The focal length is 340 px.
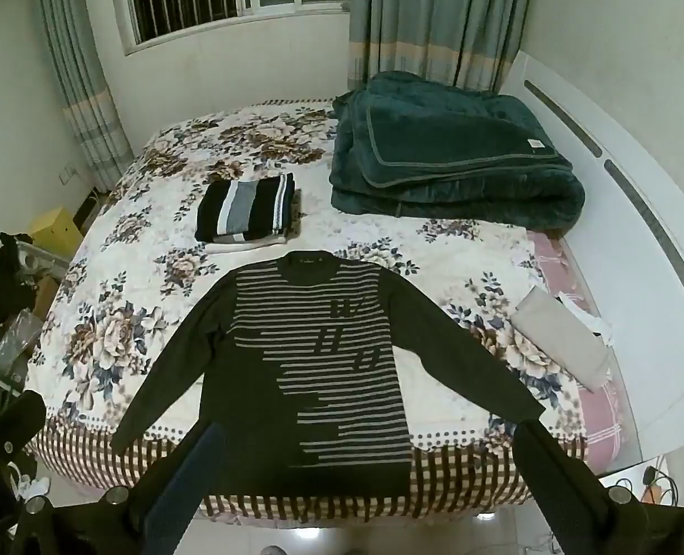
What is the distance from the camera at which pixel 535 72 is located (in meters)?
1.197

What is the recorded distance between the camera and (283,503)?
1.918 ft

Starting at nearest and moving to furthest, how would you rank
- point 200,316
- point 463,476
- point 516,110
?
point 463,476 → point 200,316 → point 516,110

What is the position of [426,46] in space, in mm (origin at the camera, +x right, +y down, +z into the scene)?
(399, -1202, 1470)

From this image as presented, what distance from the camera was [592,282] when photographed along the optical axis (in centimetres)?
85.2

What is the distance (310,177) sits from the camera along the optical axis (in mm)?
1202

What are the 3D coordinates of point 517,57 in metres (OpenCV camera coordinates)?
(0.851, -1.171, 1.359)

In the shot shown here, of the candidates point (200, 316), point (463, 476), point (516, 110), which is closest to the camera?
point (463, 476)

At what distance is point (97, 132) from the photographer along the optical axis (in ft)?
5.643

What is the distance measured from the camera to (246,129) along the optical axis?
4.780 ft

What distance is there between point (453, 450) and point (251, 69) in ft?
6.514

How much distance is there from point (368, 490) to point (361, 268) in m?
0.537

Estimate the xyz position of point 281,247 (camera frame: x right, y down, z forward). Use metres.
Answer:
(-0.172, -0.088, 0.988)

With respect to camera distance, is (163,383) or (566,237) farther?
(566,237)

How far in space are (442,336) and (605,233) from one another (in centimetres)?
60.6

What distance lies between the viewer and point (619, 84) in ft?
2.254

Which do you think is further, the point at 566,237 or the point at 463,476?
the point at 566,237

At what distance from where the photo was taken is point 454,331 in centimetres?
77.6

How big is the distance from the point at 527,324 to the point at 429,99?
96.0cm

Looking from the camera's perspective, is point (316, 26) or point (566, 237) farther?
point (316, 26)

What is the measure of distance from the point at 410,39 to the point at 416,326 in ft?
4.908

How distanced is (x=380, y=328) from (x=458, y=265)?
0.293 m

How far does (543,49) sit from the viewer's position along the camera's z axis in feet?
3.650
